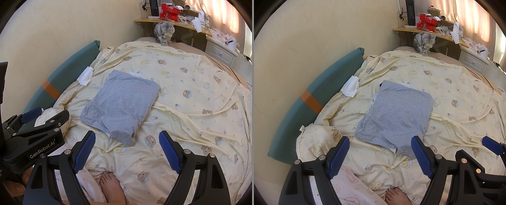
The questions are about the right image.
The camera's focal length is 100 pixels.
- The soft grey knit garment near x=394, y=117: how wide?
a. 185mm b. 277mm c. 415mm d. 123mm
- b. 277mm
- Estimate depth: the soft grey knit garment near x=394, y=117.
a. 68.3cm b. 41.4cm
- b. 41.4cm
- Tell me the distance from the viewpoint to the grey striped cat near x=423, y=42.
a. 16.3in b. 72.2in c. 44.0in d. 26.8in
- d. 26.8in
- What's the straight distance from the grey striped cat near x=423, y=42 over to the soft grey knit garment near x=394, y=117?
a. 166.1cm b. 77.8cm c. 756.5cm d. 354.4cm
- b. 77.8cm
